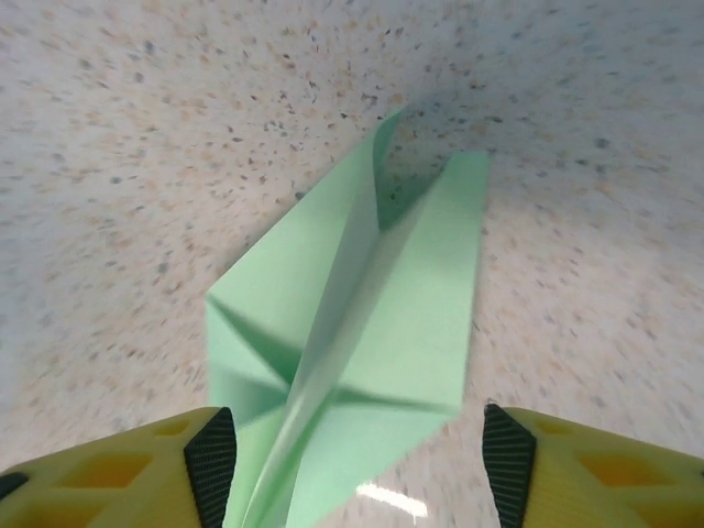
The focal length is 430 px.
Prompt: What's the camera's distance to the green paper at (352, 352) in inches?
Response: 6.5

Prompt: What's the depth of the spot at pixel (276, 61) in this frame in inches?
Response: 6.2

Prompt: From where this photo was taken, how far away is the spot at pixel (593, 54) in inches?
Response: 5.8

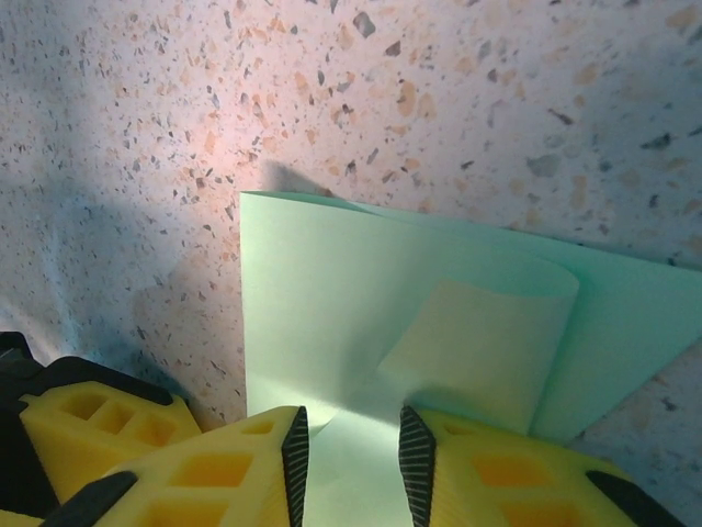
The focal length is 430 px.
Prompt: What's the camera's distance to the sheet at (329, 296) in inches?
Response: 3.7

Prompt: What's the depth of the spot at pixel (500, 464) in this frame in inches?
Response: 2.8

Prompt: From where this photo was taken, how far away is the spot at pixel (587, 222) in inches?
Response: 2.5

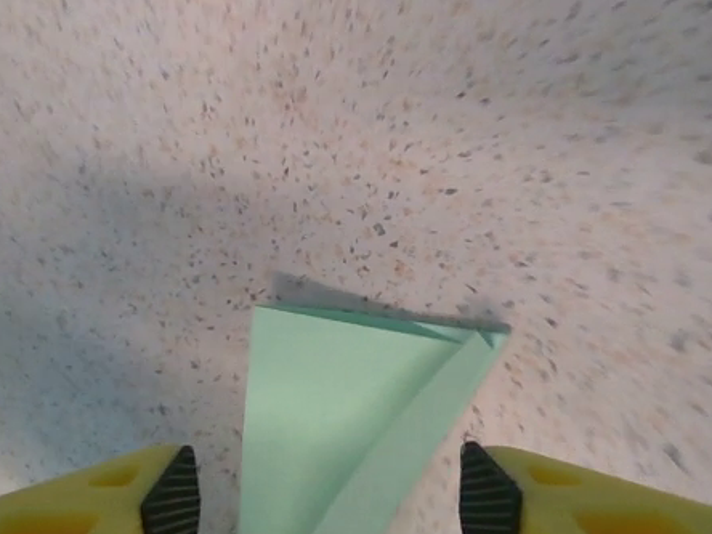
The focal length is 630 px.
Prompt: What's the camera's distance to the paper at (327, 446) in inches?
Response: 9.1

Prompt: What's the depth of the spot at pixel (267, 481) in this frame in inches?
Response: 9.5

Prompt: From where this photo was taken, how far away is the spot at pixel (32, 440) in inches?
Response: 11.8

